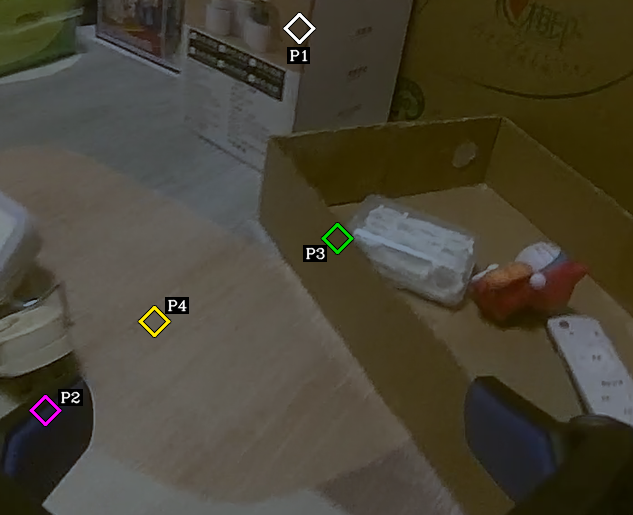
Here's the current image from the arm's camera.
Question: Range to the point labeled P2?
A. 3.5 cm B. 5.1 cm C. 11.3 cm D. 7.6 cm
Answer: C.

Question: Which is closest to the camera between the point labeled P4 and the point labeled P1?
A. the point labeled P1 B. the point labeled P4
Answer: B.

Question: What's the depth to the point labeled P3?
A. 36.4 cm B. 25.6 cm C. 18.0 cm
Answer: A.

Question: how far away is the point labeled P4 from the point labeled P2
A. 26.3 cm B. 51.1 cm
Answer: A.

